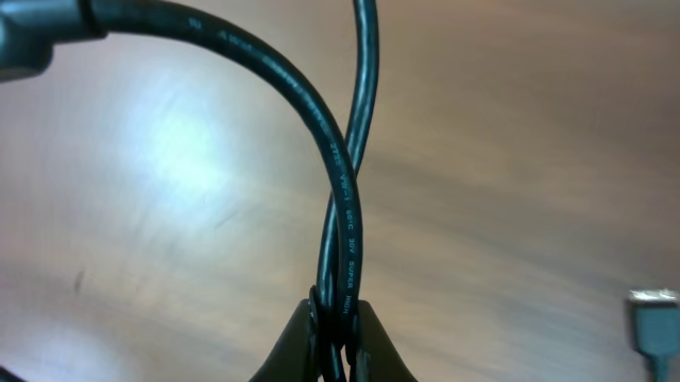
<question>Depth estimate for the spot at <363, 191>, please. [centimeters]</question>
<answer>about 31.0 centimeters</answer>
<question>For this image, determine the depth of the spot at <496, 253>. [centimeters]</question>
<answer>about 29.6 centimeters</answer>
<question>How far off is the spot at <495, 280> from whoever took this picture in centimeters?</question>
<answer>about 29.4 centimeters</answer>
